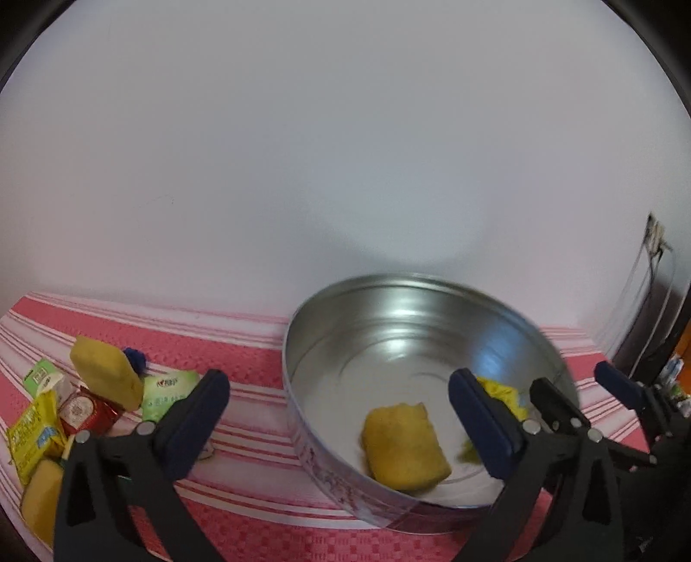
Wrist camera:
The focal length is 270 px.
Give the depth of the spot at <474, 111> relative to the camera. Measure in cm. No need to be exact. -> 19 cm from the camera.
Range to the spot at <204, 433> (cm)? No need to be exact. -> 8 cm or so.
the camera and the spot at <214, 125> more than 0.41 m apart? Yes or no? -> no
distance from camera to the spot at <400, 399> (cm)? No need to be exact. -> About 22 cm from the camera.
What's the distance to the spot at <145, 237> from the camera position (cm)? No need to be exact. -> 25 cm from the camera.
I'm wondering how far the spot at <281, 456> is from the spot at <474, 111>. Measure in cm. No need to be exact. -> Around 35 cm.
